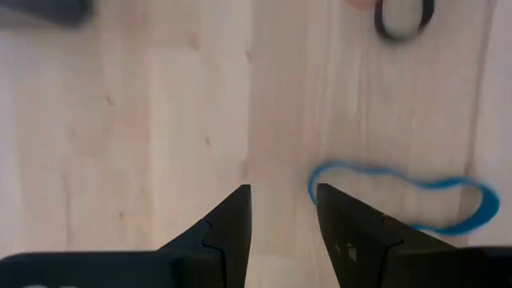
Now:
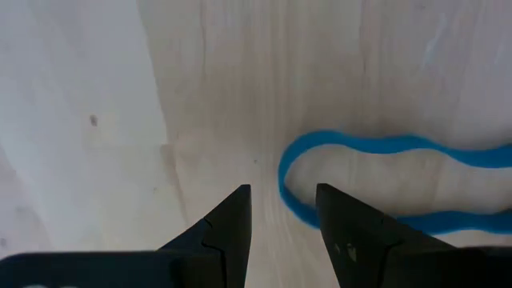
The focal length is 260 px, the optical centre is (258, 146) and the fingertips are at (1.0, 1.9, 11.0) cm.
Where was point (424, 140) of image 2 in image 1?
[395, 171]
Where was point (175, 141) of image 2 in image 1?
[249, 160]
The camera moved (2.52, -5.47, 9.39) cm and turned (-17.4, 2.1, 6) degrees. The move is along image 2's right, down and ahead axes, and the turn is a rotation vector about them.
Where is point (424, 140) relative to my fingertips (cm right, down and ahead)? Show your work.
In image 1: (395, 171)
Lens distortion: small
Without the rotation = (395, 171) rotated by (17.4, -2.1, -6) degrees = (384, 77)
Disparity in y = 77 − 140 = -63 px
Pixels from centre = 77 − 146 = -69 px
Depth = (focal length × move down − pixels from centre × move ahead) / disparity = (260 × (-5.47) − (-69) × 9.39) / (-63) = (-1422.2 − (-647.91)) / (-63) = -774.29 / (-63) = 12.3 cm
Right of the camera = (x − centre x) × depth / focal length = (424 − 258) × 12.3 / 260 = 7.9 cm
Down from the camera = (y − centre y) × depth / focal length = (140 − 146) × 12.3 / 260 = -0.3 cm
Offset = (right, down, depth) − fingertips = (7.9, -0.3, 12.3) − (1.0, 1.9, 11.0) = (6.9, -2.2, 1.3) cm
Is that point where the fingertips would close? no
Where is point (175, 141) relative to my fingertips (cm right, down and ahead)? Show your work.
In image 1: (249, 160)
Lens distortion: small
Without the rotation = (249, 160) rotated by (17.4, -2.1, -6) degrees = (236, 81)
Disparity in x = 236 − 175 = 61 px
Pixels from centre = 236 − 258 = -22 px
Depth = (focal length × move right − pixels from centre × move ahead) / disparity = (260 × 2.52 − (-22) × 9.39) / 61 = (655.2 − (-206.58)) / 61 = 861.78 / 61 = 14.1 cm
Right of the camera = (x − centre x) × depth / focal length = (175 − 258) × 14.1 / 260 = -4.5 cm
Down from the camera = (y − centre y) × depth / focal length = (141 − 146) × 14.1 / 260 = -0.3 cm
Offset = (right, down, depth) − fingertips = (-4.5, -0.3, 14.1) − (1.0, 1.9, 11.0) = (-5.5, -2.2, 3.1) cm
Is that point where the fingertips would close? no
